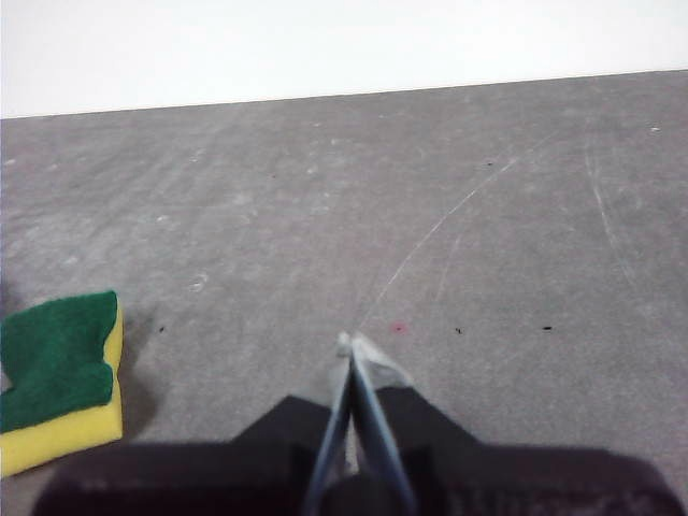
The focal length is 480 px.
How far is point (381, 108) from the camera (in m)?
0.681
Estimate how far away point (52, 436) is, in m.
0.234
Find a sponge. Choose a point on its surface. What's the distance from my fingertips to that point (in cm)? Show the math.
Where the fingertips would meet: at (352, 350), depth ~ 13.4 cm
Sponge: at (60, 407), depth ~ 23.3 cm
Ahead = object depth - fingertip depth = 23.3 - 13.4 = 9.9 cm
Right of the fingertips ~ -13.9 cm
Down from the fingertips ~ 4.6 cm
Total distance = sqrt(ahead**2 + right**2 + down**2) = sqrt(9.9**2 + (-13.9)**2 + 4.6**2) = 17.7 cm
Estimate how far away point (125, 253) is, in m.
0.415
